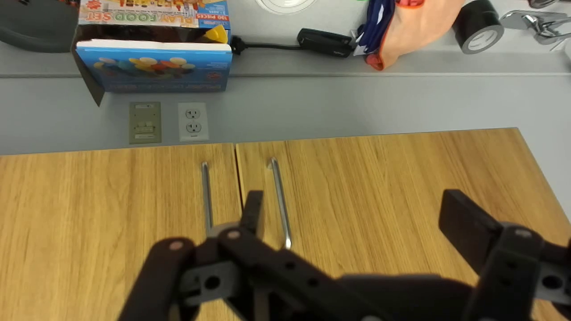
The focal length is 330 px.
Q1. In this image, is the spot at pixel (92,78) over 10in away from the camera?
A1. Yes.

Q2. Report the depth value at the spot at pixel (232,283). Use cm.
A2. Approximately 11.7cm.

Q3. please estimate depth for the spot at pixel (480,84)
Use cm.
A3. Approximately 109.5cm.

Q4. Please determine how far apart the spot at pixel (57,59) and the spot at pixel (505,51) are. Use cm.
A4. Approximately 139.1cm.

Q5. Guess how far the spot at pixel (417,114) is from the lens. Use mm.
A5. Approximately 996mm.

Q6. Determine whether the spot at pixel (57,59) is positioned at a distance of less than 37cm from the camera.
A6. No.

